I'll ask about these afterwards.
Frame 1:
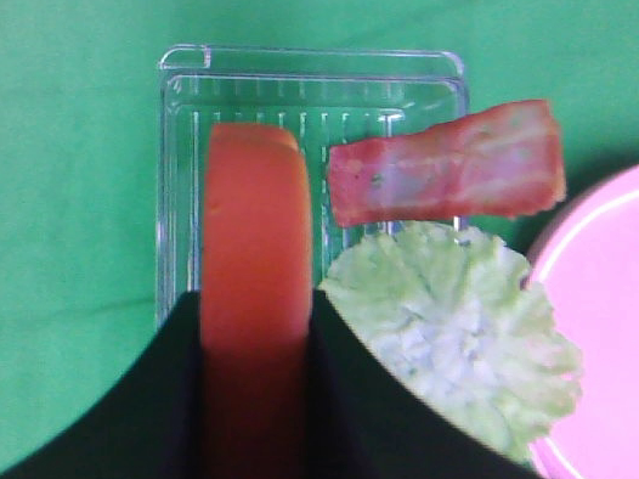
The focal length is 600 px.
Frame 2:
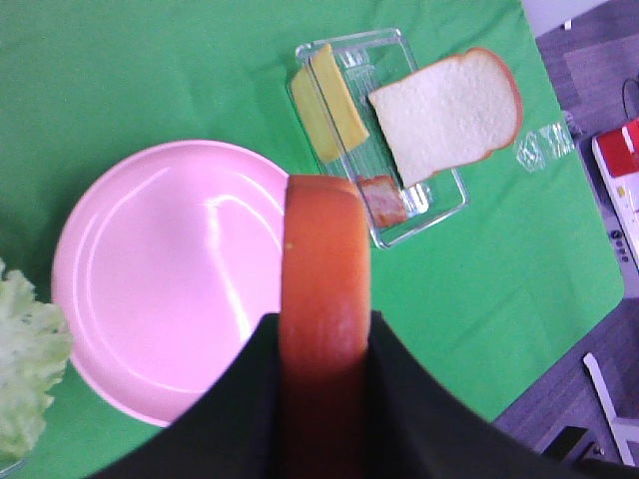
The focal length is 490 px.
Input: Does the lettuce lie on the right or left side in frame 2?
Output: Left.
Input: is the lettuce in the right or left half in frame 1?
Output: Right.
